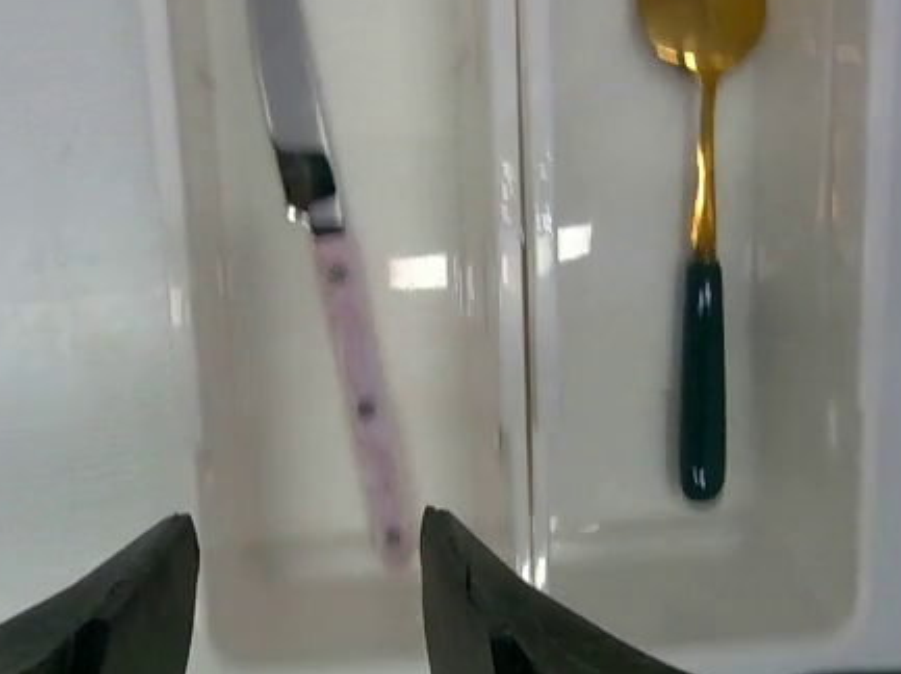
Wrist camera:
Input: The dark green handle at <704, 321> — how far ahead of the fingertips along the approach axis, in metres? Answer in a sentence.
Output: Only counting the approach direction, the dark green handle at <704, 321> is forward of the fingertip plane by 0.115m.
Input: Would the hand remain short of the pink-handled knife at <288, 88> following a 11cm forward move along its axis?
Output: Yes.
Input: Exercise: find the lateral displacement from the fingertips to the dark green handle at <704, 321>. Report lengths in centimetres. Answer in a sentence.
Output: The off-center distance of the dark green handle at <704, 321> from the gripper centerline is 12.6cm to the right.
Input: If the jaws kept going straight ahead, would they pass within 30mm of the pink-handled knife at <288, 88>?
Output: Yes.
